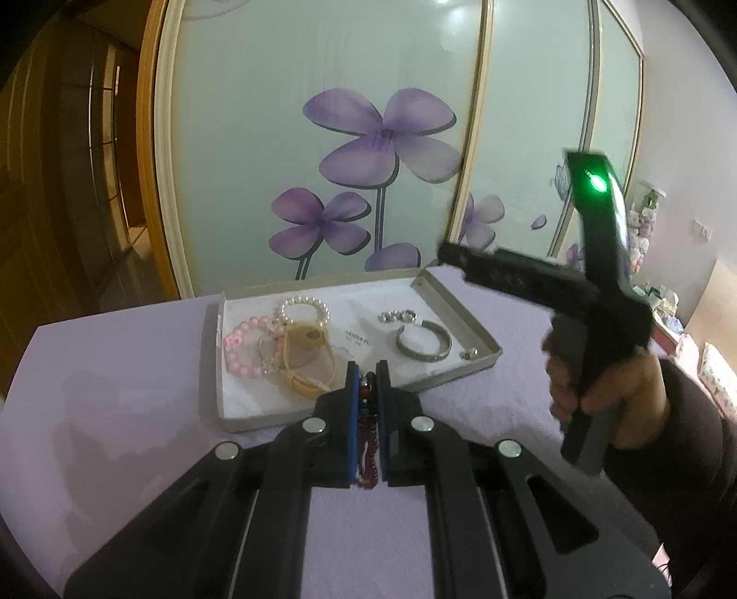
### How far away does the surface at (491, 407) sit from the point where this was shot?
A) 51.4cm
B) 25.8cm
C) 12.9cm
B

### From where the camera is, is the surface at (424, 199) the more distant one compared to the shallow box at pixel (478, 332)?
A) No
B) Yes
B

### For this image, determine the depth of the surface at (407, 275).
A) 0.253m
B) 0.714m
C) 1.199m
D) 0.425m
D

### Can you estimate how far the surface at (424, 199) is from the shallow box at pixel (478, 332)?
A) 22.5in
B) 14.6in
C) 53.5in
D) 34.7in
A

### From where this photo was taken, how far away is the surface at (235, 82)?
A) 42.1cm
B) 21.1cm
A

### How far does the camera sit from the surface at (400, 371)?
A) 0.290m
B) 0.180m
A

